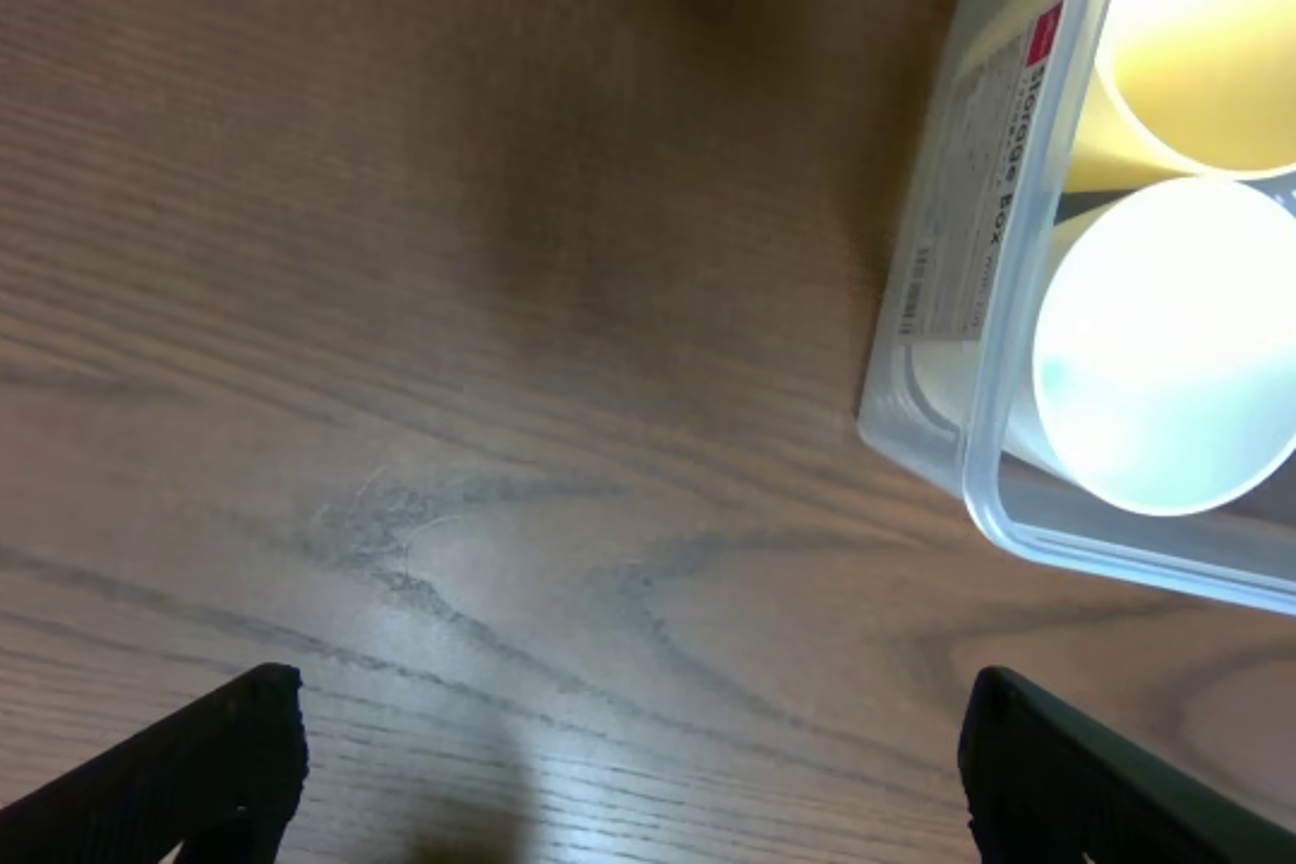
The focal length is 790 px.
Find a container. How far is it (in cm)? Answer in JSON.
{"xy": [1280, 553], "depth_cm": 28.9}
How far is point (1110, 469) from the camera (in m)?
0.18
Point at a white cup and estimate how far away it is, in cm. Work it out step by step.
Position in the image: (1184, 334)
Edge pixels: (1140, 513), (1224, 180)
Size in pixels = sqrt((1224 - 1140)**2 + (513 - 180)**2) = 343 px
Physical size ~ 7.7 cm
Distance = focal length * physical size / size in pixels = 790 * 7.7 / 343 = 17.7 cm
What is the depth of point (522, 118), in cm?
24.2
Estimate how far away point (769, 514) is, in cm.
26.7
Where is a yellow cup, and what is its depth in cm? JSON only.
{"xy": [1237, 82], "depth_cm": 19.3}
